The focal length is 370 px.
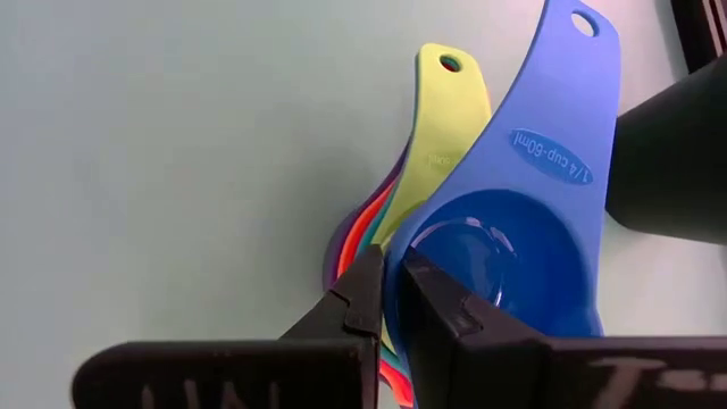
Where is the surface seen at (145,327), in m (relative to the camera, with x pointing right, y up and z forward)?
(-0.096, -0.056, 0.165)

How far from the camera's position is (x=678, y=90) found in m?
0.20

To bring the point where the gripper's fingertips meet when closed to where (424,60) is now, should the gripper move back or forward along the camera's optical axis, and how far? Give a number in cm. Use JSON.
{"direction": "forward", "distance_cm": 4.6}

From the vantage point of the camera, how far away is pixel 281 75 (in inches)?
7.69

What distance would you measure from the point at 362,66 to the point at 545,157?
136 mm

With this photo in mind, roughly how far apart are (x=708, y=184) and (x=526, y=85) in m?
0.13

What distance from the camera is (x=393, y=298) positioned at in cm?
9.3

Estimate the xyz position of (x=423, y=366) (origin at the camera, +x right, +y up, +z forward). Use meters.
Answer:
(0.013, -0.034, 0.077)

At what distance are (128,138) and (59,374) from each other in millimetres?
106

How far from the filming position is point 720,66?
0.17 m

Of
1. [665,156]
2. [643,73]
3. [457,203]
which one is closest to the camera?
[457,203]

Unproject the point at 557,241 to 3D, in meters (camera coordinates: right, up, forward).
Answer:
(0.054, -0.011, 0.101)

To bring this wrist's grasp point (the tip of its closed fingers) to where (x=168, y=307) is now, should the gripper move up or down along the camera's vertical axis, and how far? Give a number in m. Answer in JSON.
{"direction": "down", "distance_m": 0.029}

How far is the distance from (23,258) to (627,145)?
310 millimetres

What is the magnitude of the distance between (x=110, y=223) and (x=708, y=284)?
37.7 centimetres

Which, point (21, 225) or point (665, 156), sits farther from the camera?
point (665, 156)

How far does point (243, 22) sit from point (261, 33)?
0.01m

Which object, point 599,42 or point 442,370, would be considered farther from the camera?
point 599,42

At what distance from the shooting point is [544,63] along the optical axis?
0.11m

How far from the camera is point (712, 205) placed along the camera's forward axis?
169 millimetres

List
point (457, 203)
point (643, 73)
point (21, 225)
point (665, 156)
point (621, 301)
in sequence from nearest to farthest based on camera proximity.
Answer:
point (457, 203) → point (21, 225) → point (665, 156) → point (621, 301) → point (643, 73)

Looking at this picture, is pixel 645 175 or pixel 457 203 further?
pixel 645 175

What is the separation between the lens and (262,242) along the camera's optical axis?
0.602ft

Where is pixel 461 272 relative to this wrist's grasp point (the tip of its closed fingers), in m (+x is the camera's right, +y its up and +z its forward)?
(0.020, -0.002, 0.002)

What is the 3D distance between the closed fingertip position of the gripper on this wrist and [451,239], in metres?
0.02

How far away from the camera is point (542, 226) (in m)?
0.10

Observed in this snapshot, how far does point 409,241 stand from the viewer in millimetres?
95
